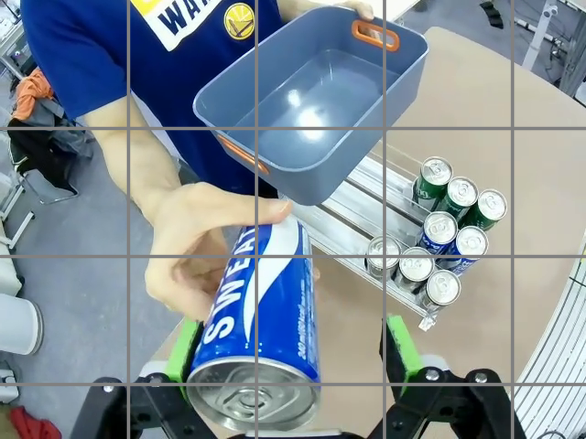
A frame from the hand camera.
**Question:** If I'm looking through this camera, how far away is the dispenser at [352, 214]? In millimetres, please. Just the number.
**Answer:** 630

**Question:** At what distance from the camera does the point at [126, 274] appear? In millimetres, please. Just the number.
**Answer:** 1678

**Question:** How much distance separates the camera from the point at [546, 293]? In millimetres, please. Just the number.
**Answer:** 499

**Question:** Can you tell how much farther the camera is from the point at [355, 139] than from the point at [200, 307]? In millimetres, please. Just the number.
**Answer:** 109

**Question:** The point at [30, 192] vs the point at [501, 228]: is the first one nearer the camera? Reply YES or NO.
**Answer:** NO

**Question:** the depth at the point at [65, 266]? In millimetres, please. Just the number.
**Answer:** 1781

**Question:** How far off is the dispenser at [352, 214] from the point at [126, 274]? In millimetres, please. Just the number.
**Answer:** 1517

